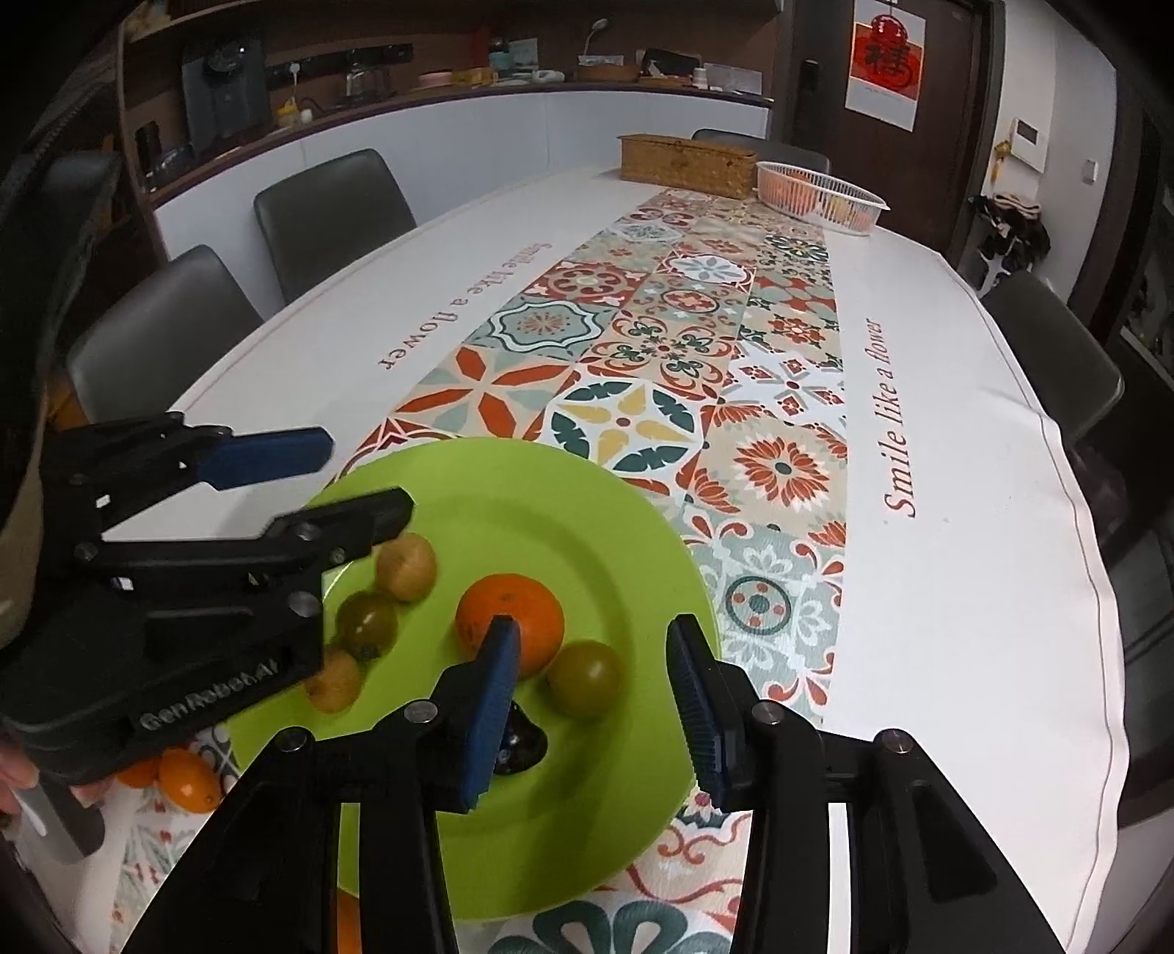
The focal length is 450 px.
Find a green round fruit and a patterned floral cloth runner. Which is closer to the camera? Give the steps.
Green round fruit: at (585, 677), depth ~ 14.8 cm
Patterned floral cloth runner: at (674, 352), depth ~ 31.8 cm
Depths: 14.8 < 31.8
Closer to the camera: green round fruit
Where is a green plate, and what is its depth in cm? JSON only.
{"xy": [548, 833], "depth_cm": 12.5}
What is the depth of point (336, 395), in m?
0.295
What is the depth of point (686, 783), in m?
0.130
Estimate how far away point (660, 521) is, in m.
0.197
